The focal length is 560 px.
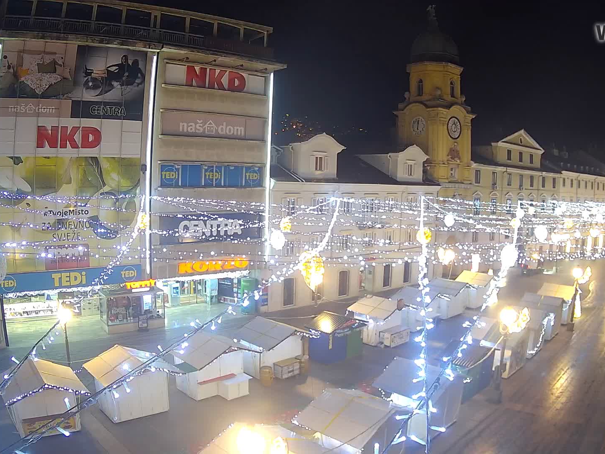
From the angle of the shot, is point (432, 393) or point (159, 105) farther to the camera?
point (159, 105)

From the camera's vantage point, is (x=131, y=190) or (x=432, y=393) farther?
(x=131, y=190)

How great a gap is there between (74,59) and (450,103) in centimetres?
2287

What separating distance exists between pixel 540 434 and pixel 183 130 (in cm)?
1803

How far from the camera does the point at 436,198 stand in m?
35.5

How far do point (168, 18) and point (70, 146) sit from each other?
288 inches

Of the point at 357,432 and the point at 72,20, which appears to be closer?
the point at 357,432

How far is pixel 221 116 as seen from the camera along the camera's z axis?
25280 mm

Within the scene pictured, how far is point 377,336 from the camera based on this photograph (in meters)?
22.9

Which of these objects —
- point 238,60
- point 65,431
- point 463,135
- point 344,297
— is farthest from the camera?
point 463,135

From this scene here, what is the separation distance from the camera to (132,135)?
76.7ft

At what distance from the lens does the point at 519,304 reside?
27.3 metres

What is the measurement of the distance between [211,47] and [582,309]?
78.3 feet

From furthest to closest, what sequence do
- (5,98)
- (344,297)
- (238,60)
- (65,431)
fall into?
(344,297)
(238,60)
(5,98)
(65,431)

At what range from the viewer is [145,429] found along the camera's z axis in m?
15.1

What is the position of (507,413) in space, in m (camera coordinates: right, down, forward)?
(6.05, 5.48, 16.35)

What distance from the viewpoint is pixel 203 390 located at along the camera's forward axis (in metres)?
17.2

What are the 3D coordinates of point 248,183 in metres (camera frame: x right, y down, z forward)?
(-2.59, -2.09, 26.67)

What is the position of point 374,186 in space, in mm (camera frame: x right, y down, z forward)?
(4115, -2277, 31500)

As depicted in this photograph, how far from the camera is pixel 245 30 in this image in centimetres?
2681

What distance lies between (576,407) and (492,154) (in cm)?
2800

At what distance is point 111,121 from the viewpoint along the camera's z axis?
2297 cm

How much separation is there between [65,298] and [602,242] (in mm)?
49914
